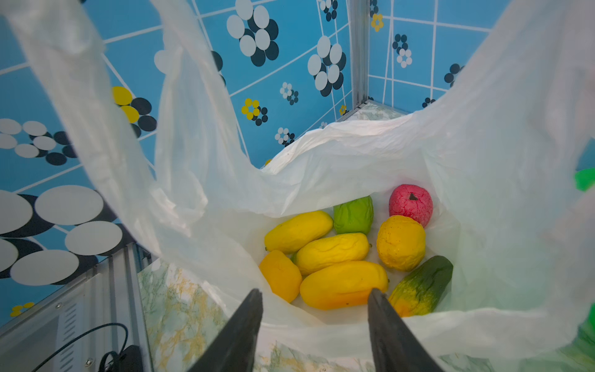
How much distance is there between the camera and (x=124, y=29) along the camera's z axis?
31.1cm

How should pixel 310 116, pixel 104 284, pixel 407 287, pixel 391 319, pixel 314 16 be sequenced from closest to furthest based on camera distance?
pixel 391 319, pixel 407 287, pixel 104 284, pixel 314 16, pixel 310 116

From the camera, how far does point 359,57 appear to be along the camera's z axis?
0.612 m

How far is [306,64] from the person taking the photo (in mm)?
534

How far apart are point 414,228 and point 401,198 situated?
5.6 cm

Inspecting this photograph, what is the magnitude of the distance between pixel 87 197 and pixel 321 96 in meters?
0.559

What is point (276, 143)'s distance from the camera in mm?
588

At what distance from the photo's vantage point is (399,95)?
604mm

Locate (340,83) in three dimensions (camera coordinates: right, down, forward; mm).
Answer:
(80, -280, 639)

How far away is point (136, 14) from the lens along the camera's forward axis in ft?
1.019

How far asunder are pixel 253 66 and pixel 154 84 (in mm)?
189

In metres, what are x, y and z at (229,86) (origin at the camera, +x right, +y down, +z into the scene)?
(-0.179, -0.187, 0.441)

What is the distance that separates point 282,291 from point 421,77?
0.560 metres

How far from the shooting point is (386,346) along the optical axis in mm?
71

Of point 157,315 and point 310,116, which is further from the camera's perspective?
point 310,116

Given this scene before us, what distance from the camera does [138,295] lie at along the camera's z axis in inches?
14.80

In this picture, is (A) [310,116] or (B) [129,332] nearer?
(B) [129,332]

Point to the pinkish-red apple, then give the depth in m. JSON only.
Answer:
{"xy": [410, 205], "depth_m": 0.332}
